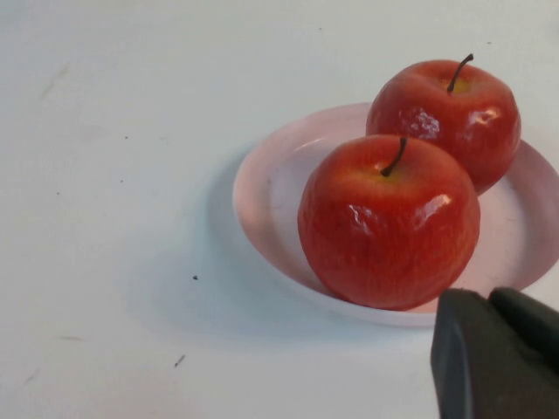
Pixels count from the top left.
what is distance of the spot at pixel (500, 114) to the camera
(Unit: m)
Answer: approx. 0.262m
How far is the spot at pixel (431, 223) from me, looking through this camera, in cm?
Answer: approx. 21.5cm
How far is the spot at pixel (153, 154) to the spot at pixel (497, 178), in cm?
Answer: approx. 22.3cm
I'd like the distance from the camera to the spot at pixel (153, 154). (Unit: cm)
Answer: approx. 37.1cm
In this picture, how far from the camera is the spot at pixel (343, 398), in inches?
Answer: approx. 9.1in
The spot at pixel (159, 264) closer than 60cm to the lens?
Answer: yes
